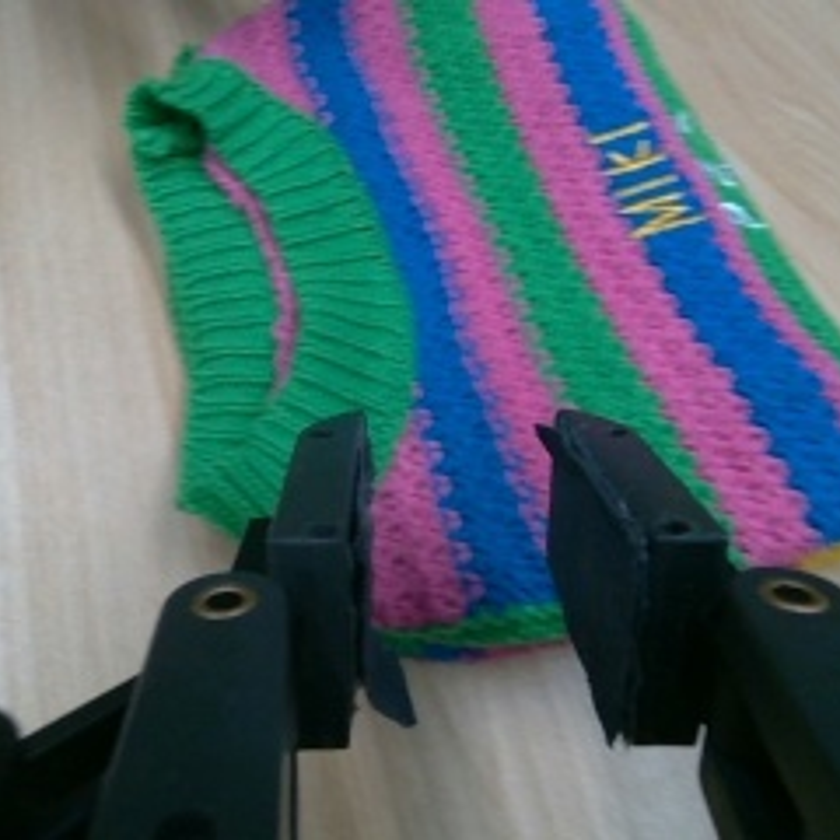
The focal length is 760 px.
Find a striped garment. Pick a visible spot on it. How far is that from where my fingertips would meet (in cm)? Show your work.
Where the fingertips would meet: pixel (457, 478), depth ≈ 11.2 cm
Striped garment: pixel (474, 253), depth ≈ 16.5 cm
Ahead = object depth - fingertip depth = 16.5 - 11.2 = 5.3 cm
Right of the fingertips ≈ 0.8 cm
Down from the fingertips ≈ -4.5 cm
Straight-line distance = √(ahead² + right² + down²) = √(5.3² + 0.8² + (-4.5)²) = 7.0 cm
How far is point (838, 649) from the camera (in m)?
0.06
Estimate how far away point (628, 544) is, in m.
0.07
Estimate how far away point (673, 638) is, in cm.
7.4
